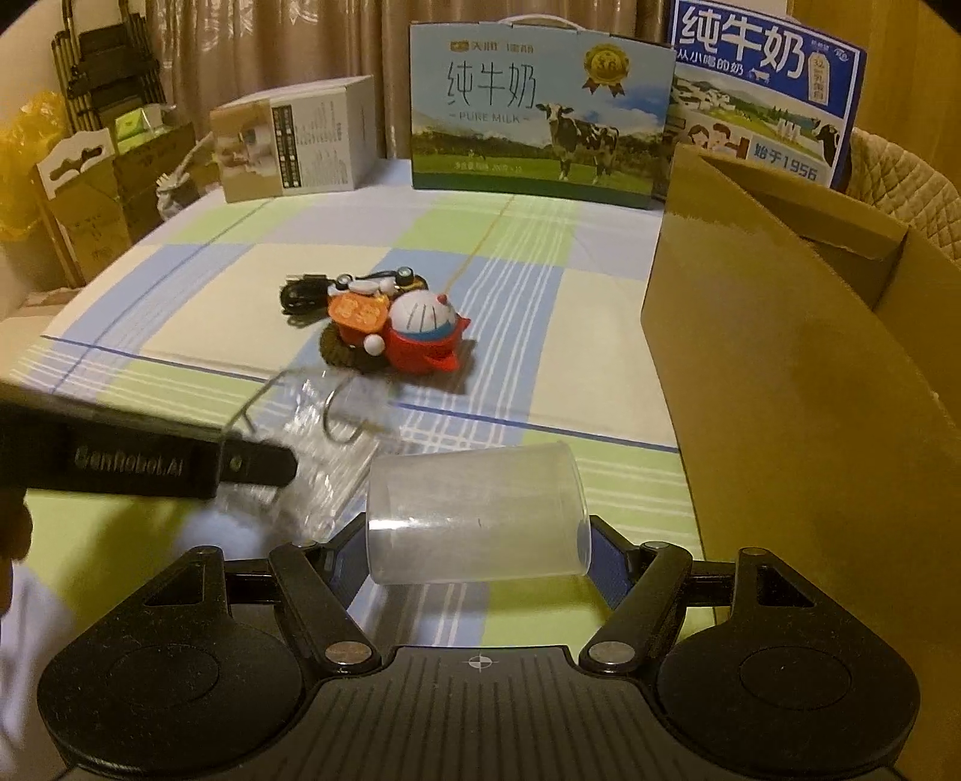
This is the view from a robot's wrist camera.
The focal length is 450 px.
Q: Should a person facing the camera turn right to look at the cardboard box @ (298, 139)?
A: yes
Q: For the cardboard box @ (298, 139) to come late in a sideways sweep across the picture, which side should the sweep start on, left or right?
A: right
